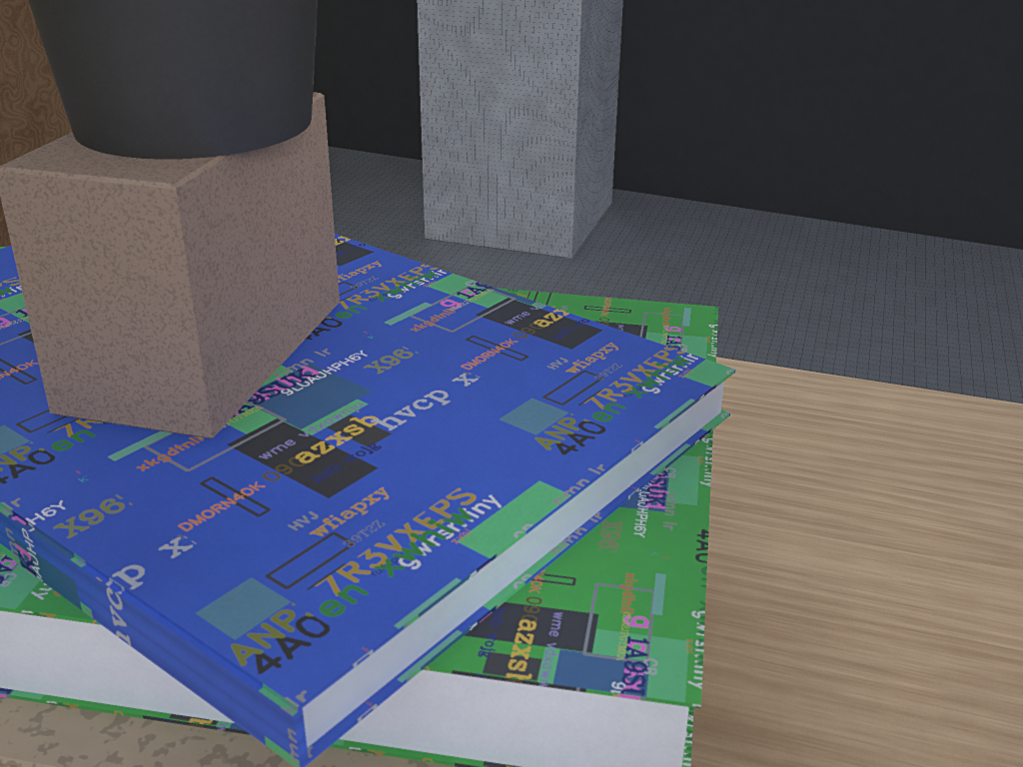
I'm wondering how far the surface at (164, 657) is from the box at (170, 275). Estimated: 77 millimetres.
depth check: the surface at (249, 250) beyond the surface at (511, 631)? Write 1 for yes and 0 for no. 1
At what distance from the camera does the box at (170, 275) appear? Its depth is about 226 millimetres.
Let me check the distance from the surface at (128, 501) to the surface at (511, 631). approx 83 millimetres
How far is the surface at (236, 750) from the surface at (542, 690)? They're about 64 millimetres apart.
